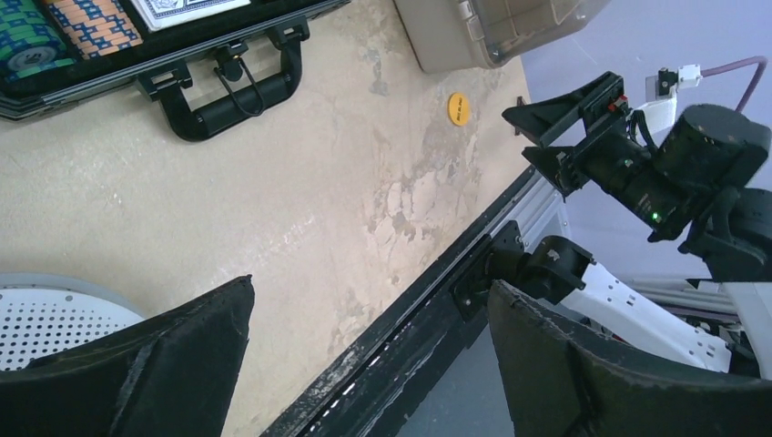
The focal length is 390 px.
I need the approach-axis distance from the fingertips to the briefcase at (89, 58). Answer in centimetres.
16.8 cm forward.
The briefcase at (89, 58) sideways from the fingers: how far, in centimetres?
Estimate: 18.9 cm left.
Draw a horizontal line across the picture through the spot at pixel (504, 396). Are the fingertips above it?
Yes.
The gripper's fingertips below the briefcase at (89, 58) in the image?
Yes.
